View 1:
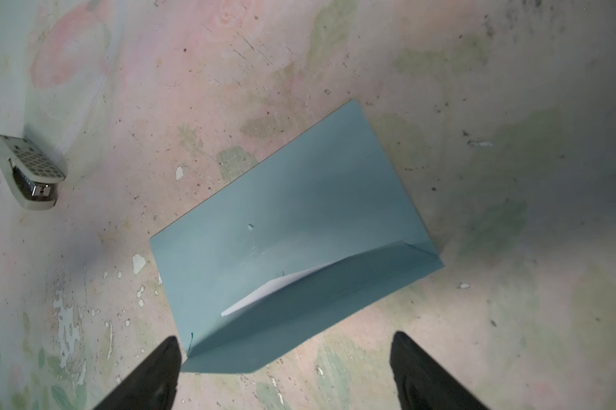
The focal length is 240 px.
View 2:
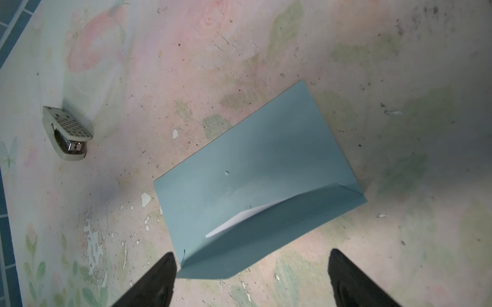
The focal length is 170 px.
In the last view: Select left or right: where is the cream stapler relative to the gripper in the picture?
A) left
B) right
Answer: A
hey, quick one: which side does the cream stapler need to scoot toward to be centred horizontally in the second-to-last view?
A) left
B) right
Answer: B
